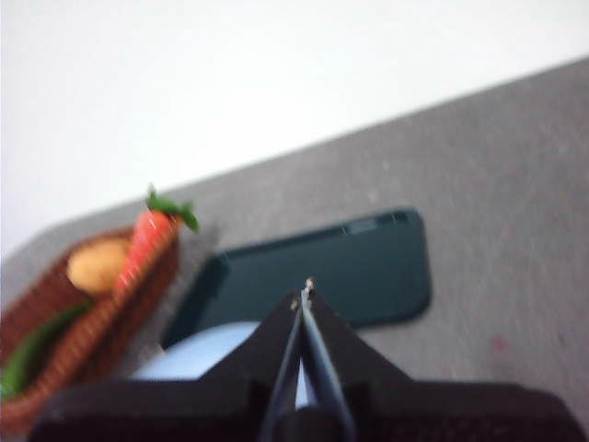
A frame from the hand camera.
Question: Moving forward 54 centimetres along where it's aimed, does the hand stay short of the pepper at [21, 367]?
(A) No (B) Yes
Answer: A

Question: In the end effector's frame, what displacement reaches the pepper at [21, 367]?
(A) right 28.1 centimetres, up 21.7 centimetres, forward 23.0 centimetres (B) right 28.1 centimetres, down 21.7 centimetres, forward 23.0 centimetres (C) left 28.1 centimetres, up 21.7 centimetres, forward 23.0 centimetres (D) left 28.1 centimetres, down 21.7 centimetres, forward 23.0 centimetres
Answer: D

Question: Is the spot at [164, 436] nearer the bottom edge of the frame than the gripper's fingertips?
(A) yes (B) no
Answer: A

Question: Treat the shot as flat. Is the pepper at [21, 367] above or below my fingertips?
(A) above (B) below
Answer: B

